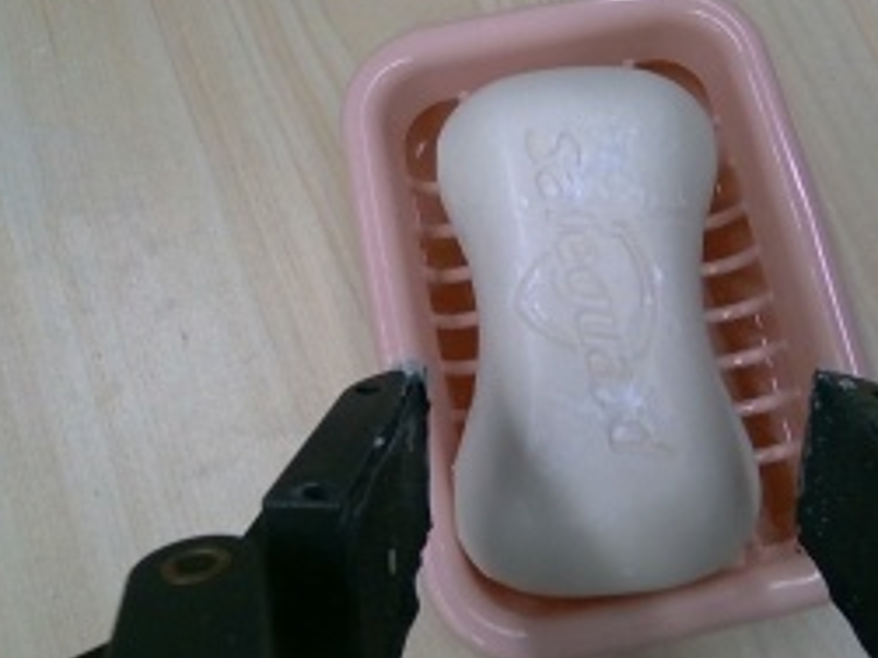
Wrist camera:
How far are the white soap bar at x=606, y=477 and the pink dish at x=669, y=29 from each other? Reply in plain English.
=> The white soap bar at x=606, y=477 and the pink dish at x=669, y=29 sit about 3.6 in from each other.
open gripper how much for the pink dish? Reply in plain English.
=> Edge to edge, the pink dish spans 3.2 in.
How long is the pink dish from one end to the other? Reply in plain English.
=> Measured end to end, the pink dish is approximately 4.7 in.
